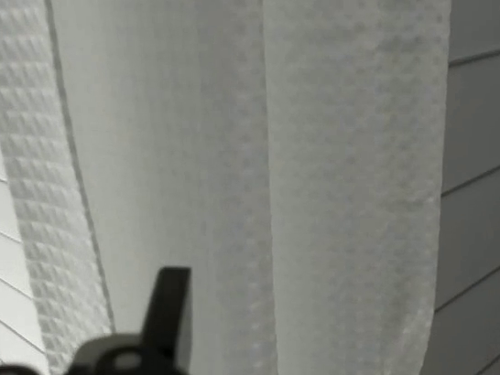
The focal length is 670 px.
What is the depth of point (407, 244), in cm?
33.4
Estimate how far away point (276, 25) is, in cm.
30.3
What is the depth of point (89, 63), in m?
0.24
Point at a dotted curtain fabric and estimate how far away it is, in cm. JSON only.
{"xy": [212, 25], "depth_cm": 22.9}
